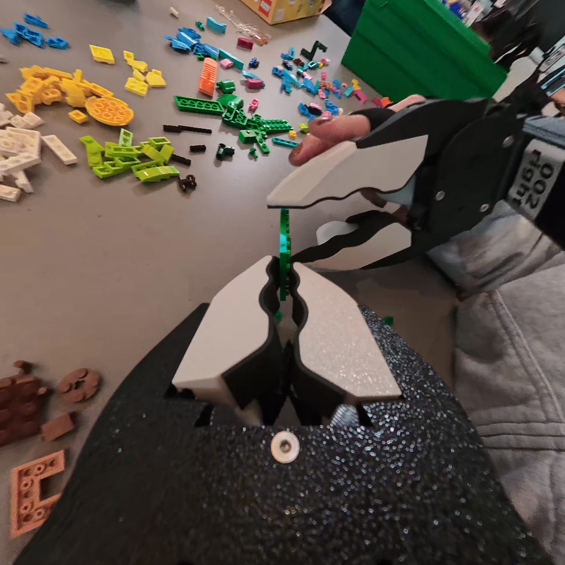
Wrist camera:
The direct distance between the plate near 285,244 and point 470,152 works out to 12.1 centimetres.
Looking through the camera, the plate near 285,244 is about 12.3 centimetres away.
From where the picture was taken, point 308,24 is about 50.1 centimetres away.
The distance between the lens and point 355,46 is 45.4 centimetres.
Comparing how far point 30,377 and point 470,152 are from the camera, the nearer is point 30,377.
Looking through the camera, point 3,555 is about 9.3 centimetres away.
